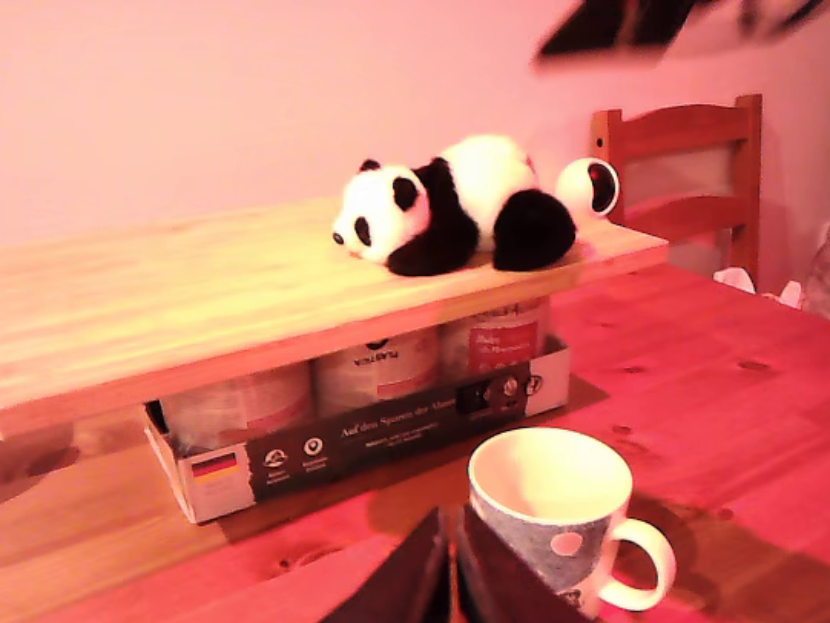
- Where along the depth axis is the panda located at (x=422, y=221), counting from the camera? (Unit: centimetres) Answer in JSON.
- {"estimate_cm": 47.7}
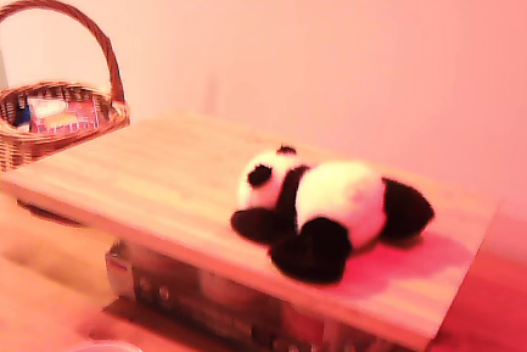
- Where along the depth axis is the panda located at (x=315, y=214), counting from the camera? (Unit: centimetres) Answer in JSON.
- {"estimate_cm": 46.7}
